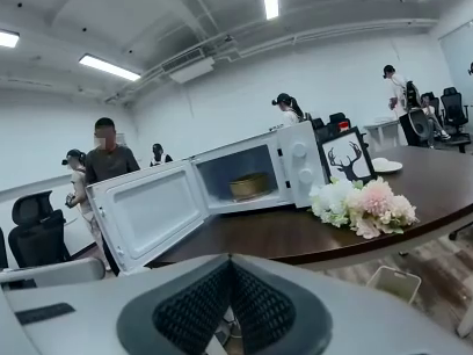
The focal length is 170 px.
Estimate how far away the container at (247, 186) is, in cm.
68.5
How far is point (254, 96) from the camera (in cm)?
375.4
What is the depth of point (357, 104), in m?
3.215
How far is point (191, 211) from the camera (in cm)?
60.8
